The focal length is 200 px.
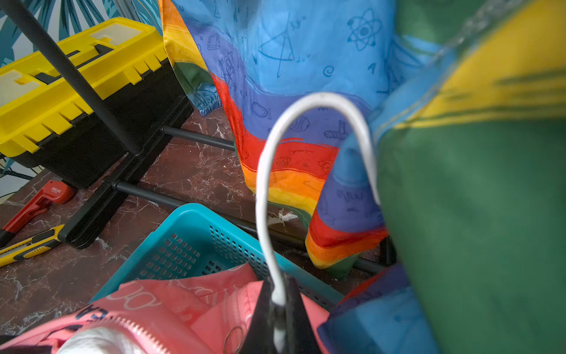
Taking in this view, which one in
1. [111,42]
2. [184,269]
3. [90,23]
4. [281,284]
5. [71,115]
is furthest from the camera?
[90,23]

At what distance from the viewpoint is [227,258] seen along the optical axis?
1.114 feet

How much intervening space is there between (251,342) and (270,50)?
0.463 feet

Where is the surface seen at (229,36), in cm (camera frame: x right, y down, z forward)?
(-5.1, -13.6, 21.0)

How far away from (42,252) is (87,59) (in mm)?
353

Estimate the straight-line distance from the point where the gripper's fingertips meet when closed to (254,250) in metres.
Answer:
0.174

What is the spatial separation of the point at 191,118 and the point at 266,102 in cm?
46.0

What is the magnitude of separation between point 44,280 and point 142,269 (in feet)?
0.795

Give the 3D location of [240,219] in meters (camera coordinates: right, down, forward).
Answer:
(-0.073, 0.081, 0.381)

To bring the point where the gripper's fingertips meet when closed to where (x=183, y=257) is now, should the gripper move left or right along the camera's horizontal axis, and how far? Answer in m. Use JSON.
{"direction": "left", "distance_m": 0.151}

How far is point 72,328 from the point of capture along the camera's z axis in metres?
0.138

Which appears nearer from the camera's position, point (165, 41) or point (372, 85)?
point (372, 85)

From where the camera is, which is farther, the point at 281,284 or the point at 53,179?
the point at 53,179

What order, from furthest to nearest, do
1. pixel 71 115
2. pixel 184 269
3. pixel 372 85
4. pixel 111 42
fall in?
pixel 111 42 → pixel 71 115 → pixel 184 269 → pixel 372 85

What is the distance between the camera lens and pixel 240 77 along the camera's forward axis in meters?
0.192

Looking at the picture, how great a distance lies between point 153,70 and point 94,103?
151 millimetres

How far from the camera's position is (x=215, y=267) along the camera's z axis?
0.345 meters

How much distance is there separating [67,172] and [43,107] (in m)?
0.117

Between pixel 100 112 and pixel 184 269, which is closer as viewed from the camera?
pixel 184 269

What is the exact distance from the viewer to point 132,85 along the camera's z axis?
0.421 metres

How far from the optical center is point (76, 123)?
0.357m

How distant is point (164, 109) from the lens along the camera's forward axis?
508 millimetres

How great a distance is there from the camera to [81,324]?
14.0cm

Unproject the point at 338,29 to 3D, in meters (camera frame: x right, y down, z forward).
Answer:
(0.033, -0.074, 0.109)

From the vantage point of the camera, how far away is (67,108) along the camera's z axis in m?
0.344

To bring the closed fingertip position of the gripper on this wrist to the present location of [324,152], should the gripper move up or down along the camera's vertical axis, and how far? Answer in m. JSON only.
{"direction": "up", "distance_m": 0.070}

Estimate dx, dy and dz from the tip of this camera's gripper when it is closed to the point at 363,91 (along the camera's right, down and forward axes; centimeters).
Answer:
(5.2, -9.8, 2.8)
